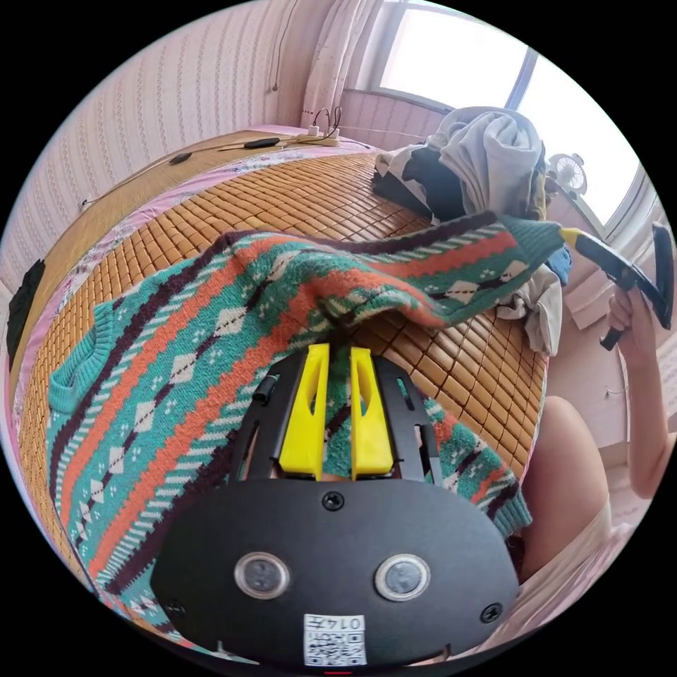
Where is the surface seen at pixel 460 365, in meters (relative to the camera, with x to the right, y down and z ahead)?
(0.163, 0.026, 0.242)

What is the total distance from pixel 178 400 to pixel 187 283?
15.0 cm

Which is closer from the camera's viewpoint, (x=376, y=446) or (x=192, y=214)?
(x=376, y=446)

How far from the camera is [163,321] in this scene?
18.9cm

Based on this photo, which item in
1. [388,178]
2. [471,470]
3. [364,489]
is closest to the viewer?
[364,489]

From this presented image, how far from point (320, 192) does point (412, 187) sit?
0.691ft

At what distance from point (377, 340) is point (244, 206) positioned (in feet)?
1.254

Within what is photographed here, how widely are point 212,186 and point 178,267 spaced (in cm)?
36.8

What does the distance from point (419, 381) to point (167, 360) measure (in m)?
0.295

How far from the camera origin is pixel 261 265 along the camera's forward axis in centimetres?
20.2

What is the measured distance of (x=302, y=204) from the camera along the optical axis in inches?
13.66

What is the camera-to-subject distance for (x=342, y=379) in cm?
19.1

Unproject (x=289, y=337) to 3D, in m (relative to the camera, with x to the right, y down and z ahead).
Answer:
(-0.050, -0.009, 0.196)

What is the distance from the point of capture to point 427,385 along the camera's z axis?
8.74 inches

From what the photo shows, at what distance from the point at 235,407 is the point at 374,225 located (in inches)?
15.13

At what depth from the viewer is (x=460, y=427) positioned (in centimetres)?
18.2

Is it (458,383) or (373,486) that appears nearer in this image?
(373,486)

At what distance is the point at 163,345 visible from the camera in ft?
0.590

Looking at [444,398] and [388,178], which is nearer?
[444,398]

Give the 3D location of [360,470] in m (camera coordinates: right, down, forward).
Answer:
(0.007, 0.042, 0.061)

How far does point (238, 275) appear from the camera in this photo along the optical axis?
0.215 meters

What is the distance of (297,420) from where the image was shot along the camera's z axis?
7.6 centimetres

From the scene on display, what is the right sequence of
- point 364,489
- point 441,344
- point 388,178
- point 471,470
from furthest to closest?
point 388,178 → point 441,344 → point 471,470 → point 364,489
